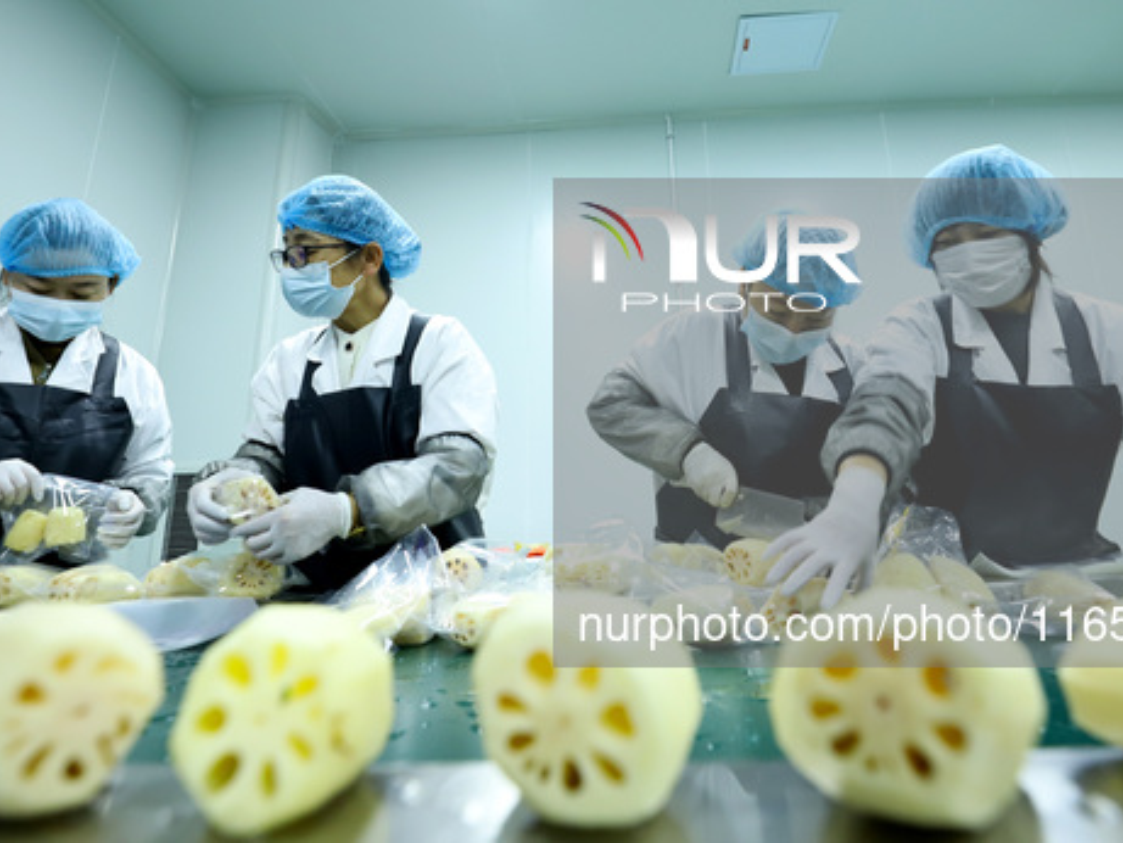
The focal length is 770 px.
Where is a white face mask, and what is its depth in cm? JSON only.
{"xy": [985, 271], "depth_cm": 110.7}
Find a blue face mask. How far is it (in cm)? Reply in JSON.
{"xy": [54, 315], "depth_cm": 139.5}
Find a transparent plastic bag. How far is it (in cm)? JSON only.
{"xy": [57, 525], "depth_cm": 106.2}
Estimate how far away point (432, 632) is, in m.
0.771
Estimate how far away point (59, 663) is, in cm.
39.9
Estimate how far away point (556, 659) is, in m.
0.409
